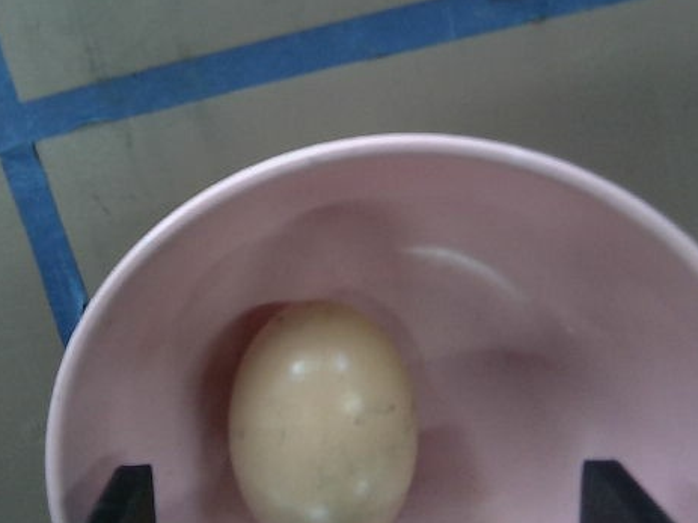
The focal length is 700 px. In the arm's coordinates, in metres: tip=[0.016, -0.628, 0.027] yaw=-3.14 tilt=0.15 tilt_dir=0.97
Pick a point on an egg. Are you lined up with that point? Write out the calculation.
Egg: at (320, 427)
Going straight down, the gripper lands at: (362, 478)
Error right in the image ≈ -0.009 m
Error up in the image ≈ 0.018 m
Image right, in the arm's axes = (cos(yaw), sin(yaw)) = (cos(-3.14), sin(-3.14)) = (-1.000, -0.002)
Image up, in the arm's axes = (-sin(yaw), cos(yaw)) = (0.002, -1.000)
Move = error right * image right + error up * image up = -0.009 * (-1.000, -0.002) + 0.018 * (0.002, -1.000) = (0.009, -0.018) m
Target = tip + move = (0.016, -0.628) + (0.009, -0.018) = (0.025, -0.646) m
Length of the move = sqrt(0.009^2 + (-0.018)^2) = 0.02012 m
Lined up (within 0.02 m)? 0.02012 >= 0.02, so no
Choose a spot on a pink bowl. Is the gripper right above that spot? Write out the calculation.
Pink bowl: at (546, 288)
Going straight down, the gripper lands at: (362, 478)
Error right in the image ≈ 0.040 m
Error up in the image ≈ 0.044 m
Image right, in the arm's axes = (cos(yaw), sin(yaw)) = (cos(-3.14), sin(-3.14)) = (-1.000, -0.002)
Image up, in the arm's axes = (-sin(yaw), cos(yaw)) = (0.002, -1.000)
Move = error right * image right + error up * image up = 0.040 * (-1.000, -0.002) + 0.044 * (0.002, -1.000) = (-0.040, -0.044) m
Target = tip + move = (0.016, -0.628) + (-0.040, -0.044) = (-0.024, -0.672) m
Length of the move = sqrt((-0.040)^2 + (-0.044)^2) = 0.059 m
Lined up (within 0.02 m)? 0.059 >= 0.02, so no
